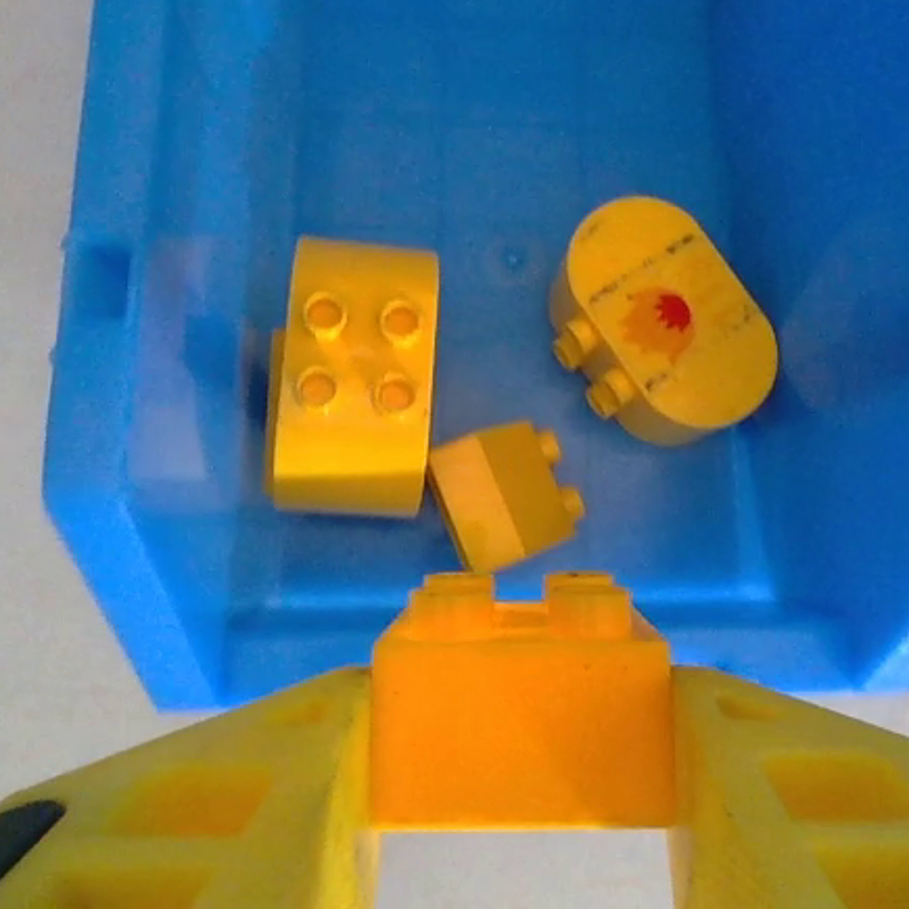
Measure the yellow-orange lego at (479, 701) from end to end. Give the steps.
Real size ≈ 3.1 cm
Opposite edges: (370, 701), (673, 701)
Apparent size = 673 - 370 = 303 px
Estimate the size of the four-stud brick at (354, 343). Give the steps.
Real size ≈ 6.0 cm
Opposite edges: (344, 512), (361, 245)
Apparent size = sqrt((361 - 344)^2 + (512 - 245)^2) = 268 px
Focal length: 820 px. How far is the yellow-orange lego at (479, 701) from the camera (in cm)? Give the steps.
Distance from the camera = focal length * real size / apparent size = 820 * 3.1 / 303 = 8.4 cm
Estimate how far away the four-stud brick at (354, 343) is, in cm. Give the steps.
Distance from the camera = focal length * real size / apparent size = 820 * 6.0 / 268 = 18.4 cm
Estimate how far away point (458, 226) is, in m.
0.23
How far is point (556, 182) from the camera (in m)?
0.24
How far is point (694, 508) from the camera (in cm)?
22.3
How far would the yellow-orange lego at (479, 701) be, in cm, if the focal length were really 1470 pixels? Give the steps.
Distance from the camera = focal length * real size / apparent size = 1470 * 3.1 / 303 = 15.0 cm
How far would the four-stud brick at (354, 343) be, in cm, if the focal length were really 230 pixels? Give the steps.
Distance from the camera = focal length * real size / apparent size = 230 * 6.0 / 268 = 5.1 cm
